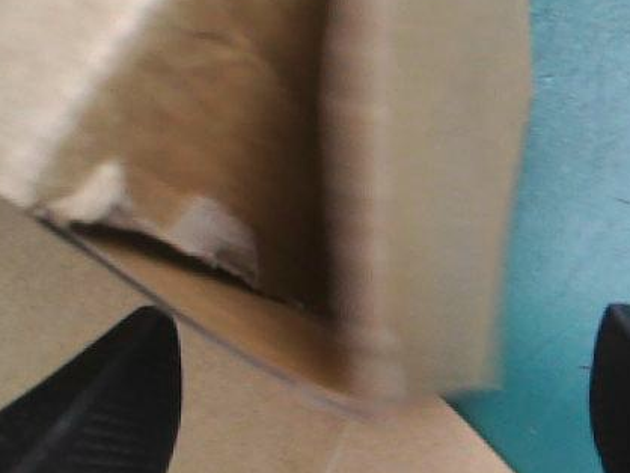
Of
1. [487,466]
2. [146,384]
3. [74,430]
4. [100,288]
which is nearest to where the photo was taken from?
[74,430]

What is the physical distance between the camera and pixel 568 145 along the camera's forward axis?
0.246 metres

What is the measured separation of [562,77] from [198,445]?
6.99 inches

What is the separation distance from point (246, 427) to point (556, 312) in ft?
0.363

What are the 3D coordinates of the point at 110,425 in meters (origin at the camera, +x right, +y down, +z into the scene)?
(-0.026, 0.024, 0.100)

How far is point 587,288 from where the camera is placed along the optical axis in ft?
0.782

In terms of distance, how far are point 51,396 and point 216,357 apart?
17.5 cm

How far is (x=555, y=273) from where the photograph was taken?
24.2 cm

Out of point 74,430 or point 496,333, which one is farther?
point 496,333

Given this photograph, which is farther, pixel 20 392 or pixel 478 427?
pixel 20 392

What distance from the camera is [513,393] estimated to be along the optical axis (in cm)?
24.1

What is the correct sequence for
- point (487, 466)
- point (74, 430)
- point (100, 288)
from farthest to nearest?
point (100, 288) > point (487, 466) > point (74, 430)

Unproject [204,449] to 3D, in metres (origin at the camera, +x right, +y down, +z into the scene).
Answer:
(-0.037, 0.071, 0.265)

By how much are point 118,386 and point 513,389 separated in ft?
0.552

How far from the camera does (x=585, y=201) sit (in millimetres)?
242

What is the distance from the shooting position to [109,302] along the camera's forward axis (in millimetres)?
283

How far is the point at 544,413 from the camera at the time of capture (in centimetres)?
23.7

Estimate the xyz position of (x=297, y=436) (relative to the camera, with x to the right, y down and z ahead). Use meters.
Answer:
(-0.005, 0.066, 0.257)

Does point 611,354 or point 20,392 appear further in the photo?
point 20,392

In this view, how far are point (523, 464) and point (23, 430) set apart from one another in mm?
185

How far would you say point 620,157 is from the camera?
241 millimetres

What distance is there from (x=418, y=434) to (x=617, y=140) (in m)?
0.117

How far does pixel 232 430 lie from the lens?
0.865 feet
